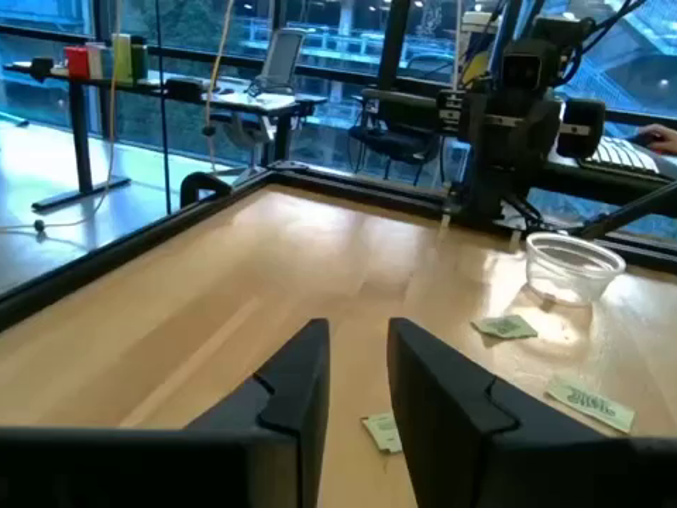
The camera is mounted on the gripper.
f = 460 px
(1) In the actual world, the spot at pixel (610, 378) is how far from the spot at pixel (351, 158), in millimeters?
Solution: 2679 mm.
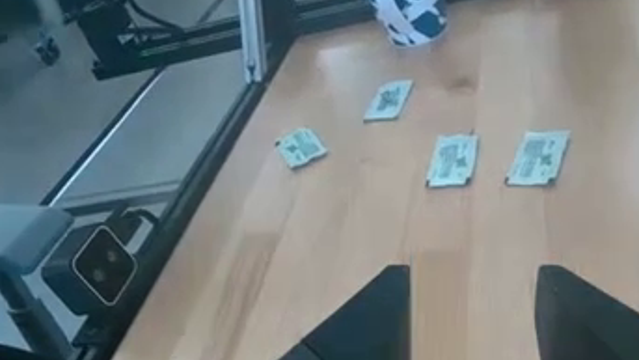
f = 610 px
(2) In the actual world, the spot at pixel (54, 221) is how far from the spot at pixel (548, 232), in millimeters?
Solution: 352 mm.
